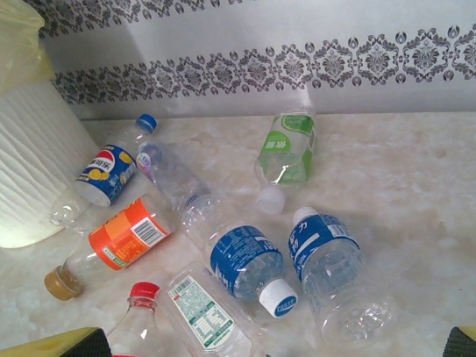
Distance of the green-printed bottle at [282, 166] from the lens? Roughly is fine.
about 413 millimetres
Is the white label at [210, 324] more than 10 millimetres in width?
yes
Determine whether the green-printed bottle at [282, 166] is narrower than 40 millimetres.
no
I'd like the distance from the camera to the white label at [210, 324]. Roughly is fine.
about 291 millimetres
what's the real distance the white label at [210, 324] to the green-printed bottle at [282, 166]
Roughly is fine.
about 203 millimetres
